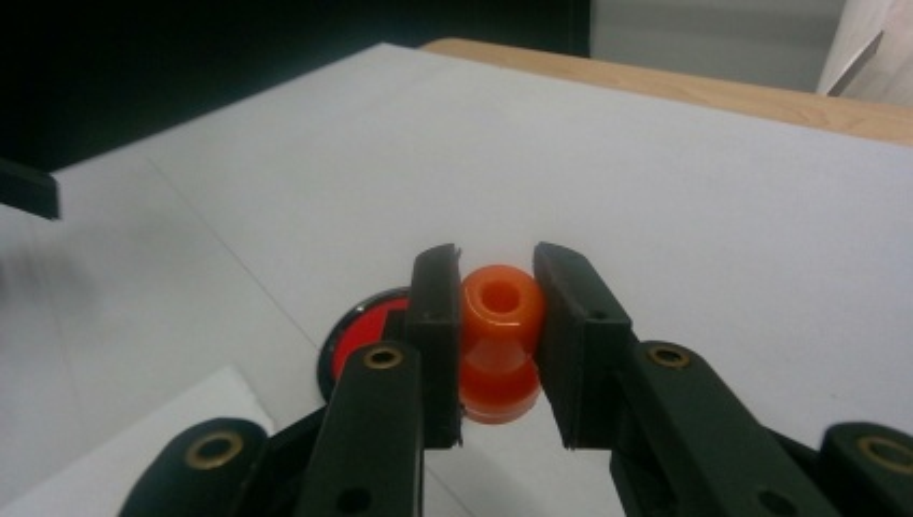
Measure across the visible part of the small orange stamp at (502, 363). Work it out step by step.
Actual span: about 3.5 cm
Edge pixels: (502, 266), (502, 423)
Span in the image = 423 - 266 = 157 px
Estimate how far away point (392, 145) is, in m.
0.35
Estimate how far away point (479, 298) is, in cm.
9.5
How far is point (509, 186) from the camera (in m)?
0.29
